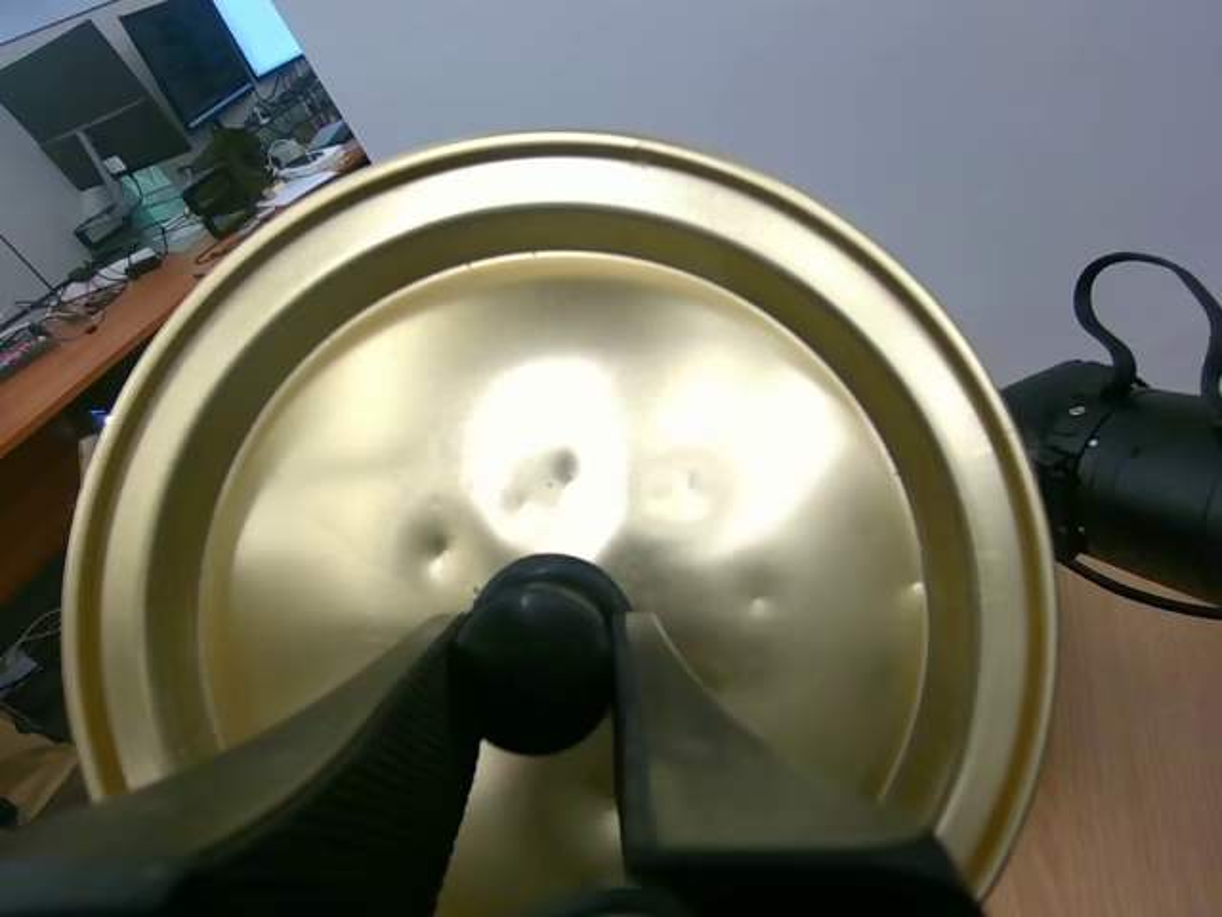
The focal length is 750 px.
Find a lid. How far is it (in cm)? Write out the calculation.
Pixel: (613, 352)
Opposite edges: (103, 439), (1045, 540)
Apparent size = sqrt((1045 - 103)**2 + (540 - 439)**2) = 947 px
Real size ~ 18.3 cm
Distance = focal length * real size / apparent size = 750 * 18.3 / 947 = 14.5 cm
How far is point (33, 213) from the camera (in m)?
2.453
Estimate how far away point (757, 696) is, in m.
0.148
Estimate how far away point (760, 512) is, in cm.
15.1
